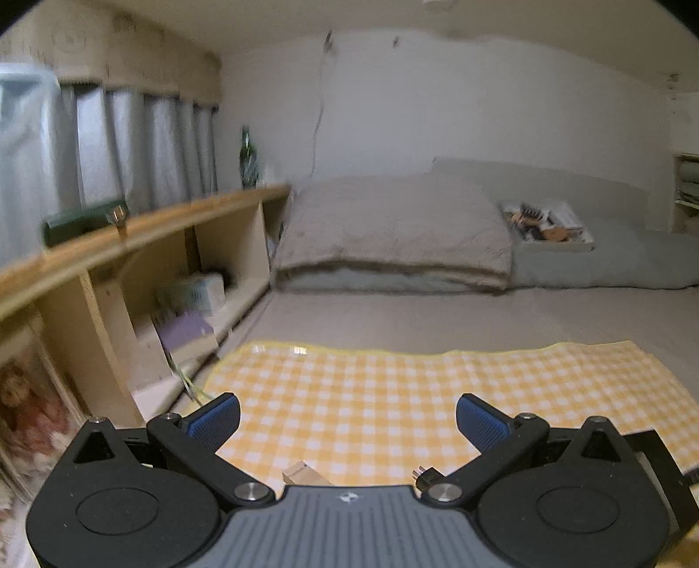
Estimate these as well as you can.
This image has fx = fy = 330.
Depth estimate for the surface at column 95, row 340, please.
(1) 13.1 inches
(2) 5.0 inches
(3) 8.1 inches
(1)
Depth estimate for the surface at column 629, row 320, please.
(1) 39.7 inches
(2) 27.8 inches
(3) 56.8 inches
(2)
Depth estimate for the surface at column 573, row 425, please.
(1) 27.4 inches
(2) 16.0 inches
(2)
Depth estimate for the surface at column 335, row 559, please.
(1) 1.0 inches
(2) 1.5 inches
(2)
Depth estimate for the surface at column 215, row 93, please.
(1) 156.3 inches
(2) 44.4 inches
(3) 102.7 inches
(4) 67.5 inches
(2)
